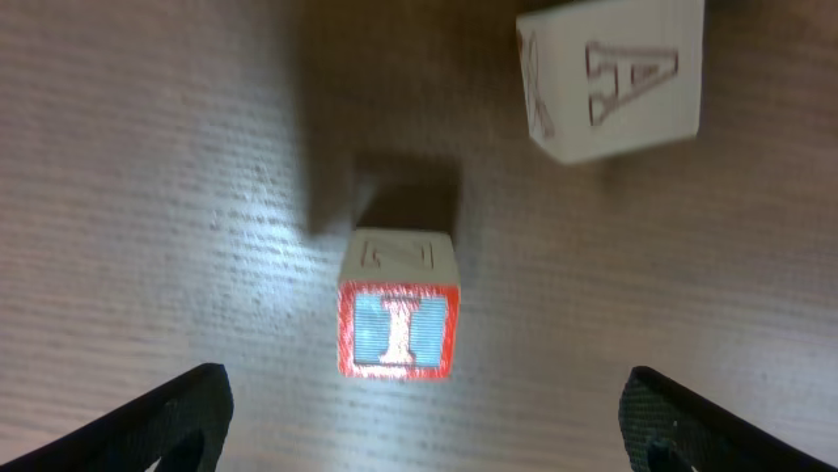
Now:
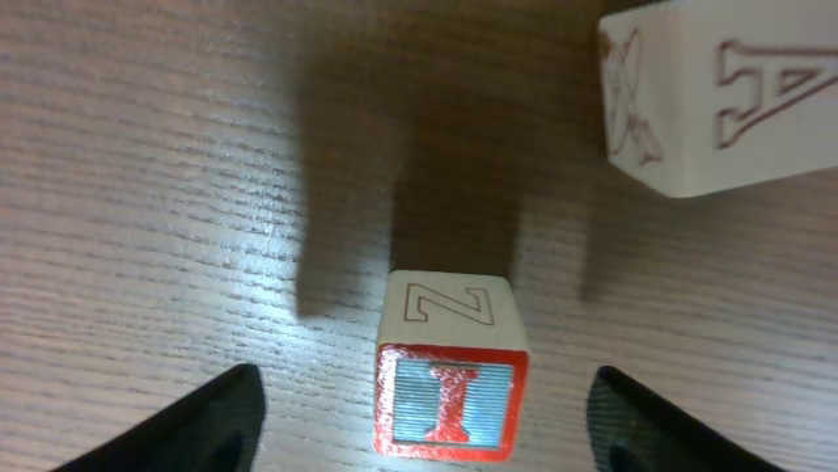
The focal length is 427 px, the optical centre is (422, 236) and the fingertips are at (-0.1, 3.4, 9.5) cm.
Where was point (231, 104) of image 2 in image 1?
[214, 88]
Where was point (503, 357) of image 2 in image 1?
[439, 292]
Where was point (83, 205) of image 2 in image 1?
[85, 176]
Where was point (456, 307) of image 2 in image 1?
[404, 256]
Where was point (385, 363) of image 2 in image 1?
[346, 300]
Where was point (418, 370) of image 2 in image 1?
[372, 304]
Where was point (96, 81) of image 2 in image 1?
[96, 70]
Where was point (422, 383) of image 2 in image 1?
[376, 314]
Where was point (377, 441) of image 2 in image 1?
[341, 363]
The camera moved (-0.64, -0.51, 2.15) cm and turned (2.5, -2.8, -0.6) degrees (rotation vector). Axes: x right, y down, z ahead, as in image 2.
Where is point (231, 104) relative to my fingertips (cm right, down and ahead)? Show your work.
In image 1: (214, 88)
Lens distortion: small
Without the rotation = (214, 88) rotated by (-2.5, 2.8, 0.6) degrees = (243, 110)
Disparity in x = 243 - 231 = 12 px
Pixels from centre = 243 - 422 = -179 px
Depth = (focal length * move right - pixels from centre * move ahead) / disparity = (427 * (-0.64) - (-179) * 2.15) / 12 = (-273.28 - (-384.85)) / 12 = 111.57 / 12 = 9.3 cm
Right of the camera = (x - centre x) * depth / focal length = (231 - 422) * 9.3 / 427 = -4.2 cm
Down from the camera = (y - centre y) * depth / focal length = (104 - 236) * 9.3 / 427 = -2.9 cm
Offset = (right, down, depth) - fingertips = (-4.2, -2.9, 9.3) - (-0.1, 3.4, 9.5) = (-4.1, -6.3, -0.2) cm
Between the fingers? no
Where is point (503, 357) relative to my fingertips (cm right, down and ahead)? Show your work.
In image 1: (439, 292)
Lens distortion: small
Without the rotation = (439, 292) rotated by (-2.5, 2.8, 0.6) degrees = (459, 312)
Disparity in y = 312 - 357 = -45 px
Pixels from centre = 312 - 236 = 76 px
Depth = (focal length * move down - pixels from centre * move ahead) / disparity = (427 * (-0.51) - 76 * 2.15) / (-45) = (-217.77 - 163.4) / (-45) = -381.17 / (-45) = 8.5 cm
Right of the camera = (x - centre x) * depth / focal length = (503 - 422) * 8.5 / 427 = 1.6 cm
Down from the camera = (y - centre y) * depth / focal length = (357 - 236) * 8.5 / 427 = 2.4 cm
Offset = (right, down, depth) - fingertips = (1.6, 2.4, 8.5) - (-0.1, 3.4, 9.5) = (1.7, -1.0, -1.0) cm
Between the fingers? maybe
